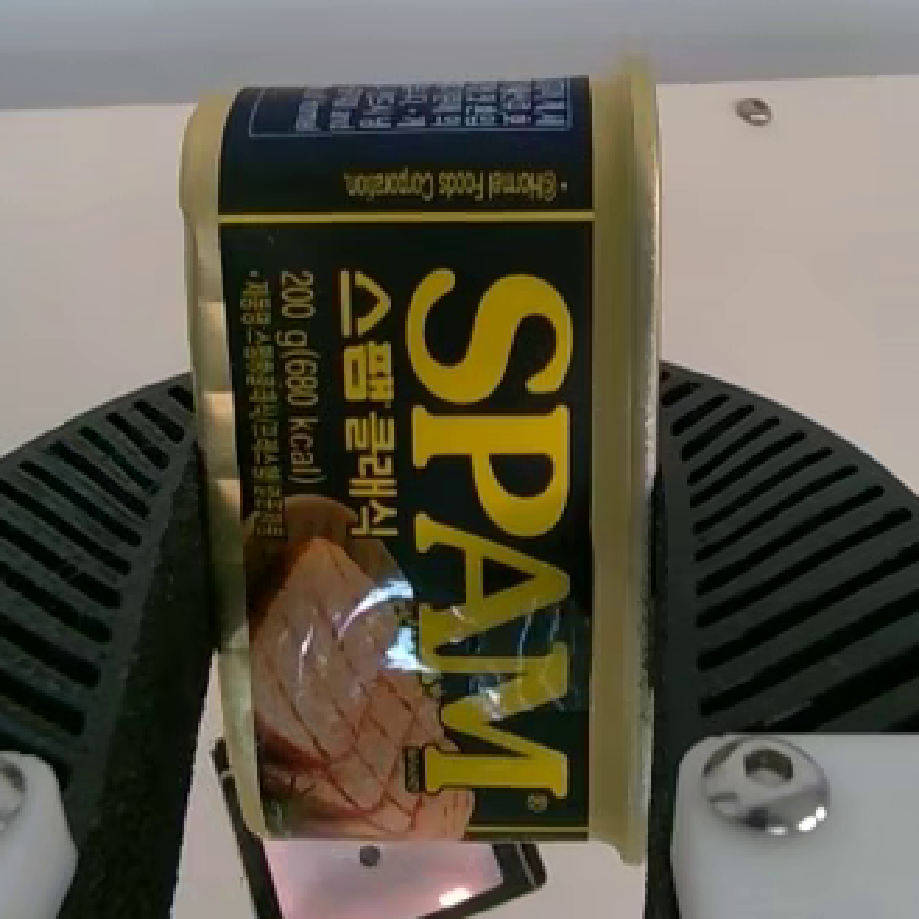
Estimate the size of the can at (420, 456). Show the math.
True size ≈ 8.1 cm
Edge pixels: (420, 85), (420, 836)
Size in the image = 836 - 85 = 751 px
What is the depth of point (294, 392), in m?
0.110
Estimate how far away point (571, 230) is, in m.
0.105
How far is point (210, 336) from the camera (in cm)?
10.9
